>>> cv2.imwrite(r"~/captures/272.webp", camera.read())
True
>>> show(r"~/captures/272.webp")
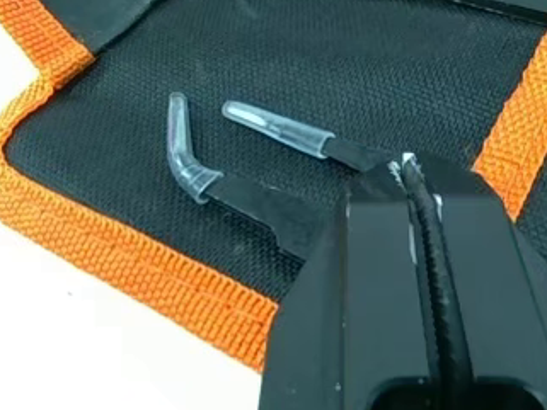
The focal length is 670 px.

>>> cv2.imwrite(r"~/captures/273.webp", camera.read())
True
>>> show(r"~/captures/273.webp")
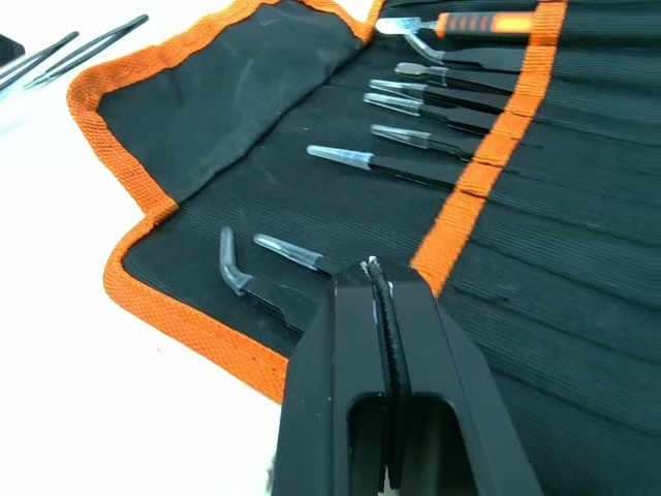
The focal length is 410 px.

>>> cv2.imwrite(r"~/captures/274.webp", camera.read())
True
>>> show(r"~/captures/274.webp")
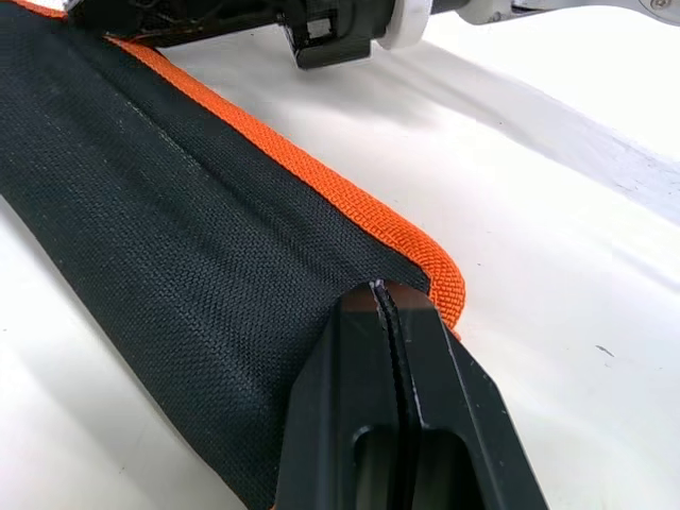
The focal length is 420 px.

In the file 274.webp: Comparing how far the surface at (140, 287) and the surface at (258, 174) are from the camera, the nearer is the surface at (140, 287).
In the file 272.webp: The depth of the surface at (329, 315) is 7 centimeters.
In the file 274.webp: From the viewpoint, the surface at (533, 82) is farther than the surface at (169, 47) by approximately 7 centimeters.
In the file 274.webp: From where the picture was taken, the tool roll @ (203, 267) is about 9 centimeters away.
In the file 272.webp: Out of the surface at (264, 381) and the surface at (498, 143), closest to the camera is the surface at (264, 381).
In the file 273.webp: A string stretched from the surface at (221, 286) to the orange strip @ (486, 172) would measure 9 centimeters.
